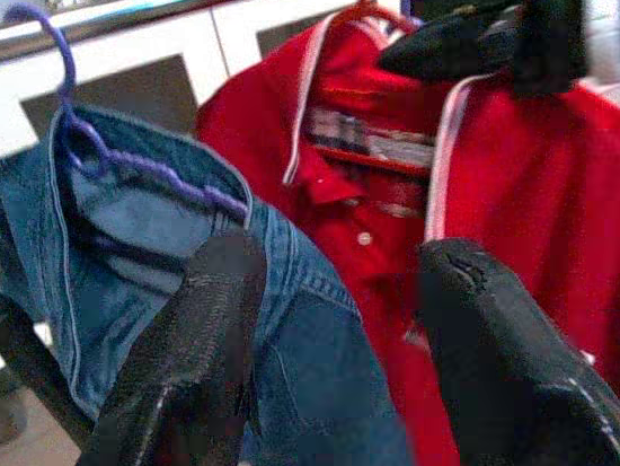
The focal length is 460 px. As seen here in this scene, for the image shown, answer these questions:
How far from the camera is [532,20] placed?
0.214m

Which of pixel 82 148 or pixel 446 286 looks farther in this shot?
pixel 82 148

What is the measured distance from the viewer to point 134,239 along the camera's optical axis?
0.305m

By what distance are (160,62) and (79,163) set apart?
439 mm

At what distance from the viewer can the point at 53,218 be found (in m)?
0.284

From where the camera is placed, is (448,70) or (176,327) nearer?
(176,327)

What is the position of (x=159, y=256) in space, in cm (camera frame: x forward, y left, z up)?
(31.0, 10.3, -1.6)

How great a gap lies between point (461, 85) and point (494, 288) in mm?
203

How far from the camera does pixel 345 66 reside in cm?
31.1

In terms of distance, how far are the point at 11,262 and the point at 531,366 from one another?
353 mm

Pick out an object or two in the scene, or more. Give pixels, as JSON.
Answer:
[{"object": "purple hanger", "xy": [106, 152]}]

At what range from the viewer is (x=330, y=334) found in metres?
0.305

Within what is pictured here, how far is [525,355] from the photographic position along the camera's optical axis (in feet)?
0.207

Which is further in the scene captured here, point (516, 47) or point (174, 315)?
point (516, 47)

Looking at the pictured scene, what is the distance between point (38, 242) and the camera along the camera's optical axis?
298 millimetres

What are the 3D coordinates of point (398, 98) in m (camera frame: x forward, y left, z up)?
(0.293, -0.057, 0.087)

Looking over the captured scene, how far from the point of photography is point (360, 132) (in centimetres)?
31.3

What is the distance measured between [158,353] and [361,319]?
0.262 m
